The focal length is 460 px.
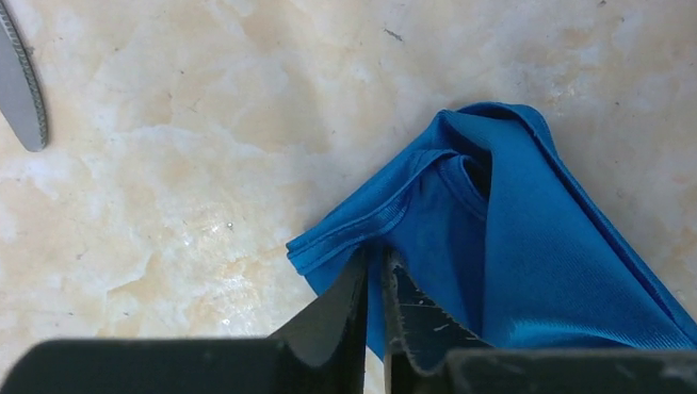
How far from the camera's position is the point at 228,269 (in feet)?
0.575

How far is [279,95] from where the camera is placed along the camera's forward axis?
160mm

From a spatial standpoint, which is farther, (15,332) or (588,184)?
(15,332)

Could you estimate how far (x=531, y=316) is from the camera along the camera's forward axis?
0.118m

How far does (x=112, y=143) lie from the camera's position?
0.564 ft

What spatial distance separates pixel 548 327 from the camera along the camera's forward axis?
0.115 meters

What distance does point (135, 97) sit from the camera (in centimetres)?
16.8

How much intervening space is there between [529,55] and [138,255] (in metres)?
0.158

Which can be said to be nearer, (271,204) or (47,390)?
(47,390)

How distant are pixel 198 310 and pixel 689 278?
179mm

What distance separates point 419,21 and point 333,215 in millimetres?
70

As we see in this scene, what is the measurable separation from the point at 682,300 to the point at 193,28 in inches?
7.69

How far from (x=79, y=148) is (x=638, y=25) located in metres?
0.197

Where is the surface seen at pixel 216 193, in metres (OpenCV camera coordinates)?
(-0.048, -0.001, 0.170)

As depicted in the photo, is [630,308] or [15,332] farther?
[15,332]

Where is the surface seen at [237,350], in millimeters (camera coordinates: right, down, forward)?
(-9, 12, 37)

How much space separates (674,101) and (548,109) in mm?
40

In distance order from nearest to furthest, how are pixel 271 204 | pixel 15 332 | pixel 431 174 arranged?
pixel 431 174 → pixel 271 204 → pixel 15 332

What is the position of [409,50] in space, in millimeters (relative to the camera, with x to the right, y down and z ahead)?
(20, -48, 152)

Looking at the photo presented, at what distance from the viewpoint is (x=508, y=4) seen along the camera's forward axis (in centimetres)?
14.5

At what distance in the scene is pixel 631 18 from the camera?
0.461 feet

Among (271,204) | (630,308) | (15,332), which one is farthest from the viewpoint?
(15,332)

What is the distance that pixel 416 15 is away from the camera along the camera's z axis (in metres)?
0.150
